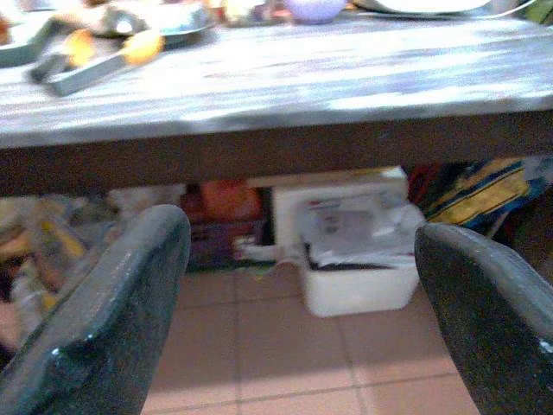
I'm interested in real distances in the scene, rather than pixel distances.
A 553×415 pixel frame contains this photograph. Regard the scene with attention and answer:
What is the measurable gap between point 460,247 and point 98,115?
34.1cm

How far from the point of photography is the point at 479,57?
0.47 meters

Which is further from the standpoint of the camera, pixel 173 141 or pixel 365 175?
pixel 365 175

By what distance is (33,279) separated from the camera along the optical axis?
92.1cm

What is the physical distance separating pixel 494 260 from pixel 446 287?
16 millimetres

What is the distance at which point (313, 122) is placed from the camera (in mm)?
348

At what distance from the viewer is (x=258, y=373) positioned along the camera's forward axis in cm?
85.6

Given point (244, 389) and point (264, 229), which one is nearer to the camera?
point (244, 389)

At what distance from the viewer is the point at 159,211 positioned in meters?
0.09

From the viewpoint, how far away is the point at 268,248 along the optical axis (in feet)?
3.53

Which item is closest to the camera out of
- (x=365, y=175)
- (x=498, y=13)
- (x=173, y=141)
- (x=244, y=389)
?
(x=173, y=141)

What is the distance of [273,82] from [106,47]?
0.884ft

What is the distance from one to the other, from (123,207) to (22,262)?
1.278ft

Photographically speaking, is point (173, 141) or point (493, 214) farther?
point (493, 214)

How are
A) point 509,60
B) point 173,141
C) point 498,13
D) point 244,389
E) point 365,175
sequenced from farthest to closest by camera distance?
point 365,175
point 244,389
point 498,13
point 509,60
point 173,141

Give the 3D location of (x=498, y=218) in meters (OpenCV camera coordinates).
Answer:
(0.625, 0.029, 0.999)

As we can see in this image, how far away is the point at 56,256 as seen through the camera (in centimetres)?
86.4

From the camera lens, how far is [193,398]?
81.8 cm

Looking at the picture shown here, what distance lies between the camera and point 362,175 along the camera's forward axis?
100.1 centimetres

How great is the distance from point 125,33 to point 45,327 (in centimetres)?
55.5

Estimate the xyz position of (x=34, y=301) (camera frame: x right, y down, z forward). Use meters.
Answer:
(-0.637, 0.241, 0.904)

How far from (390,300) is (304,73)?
71.1cm

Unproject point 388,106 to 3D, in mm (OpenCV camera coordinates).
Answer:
(108, -101, 350)
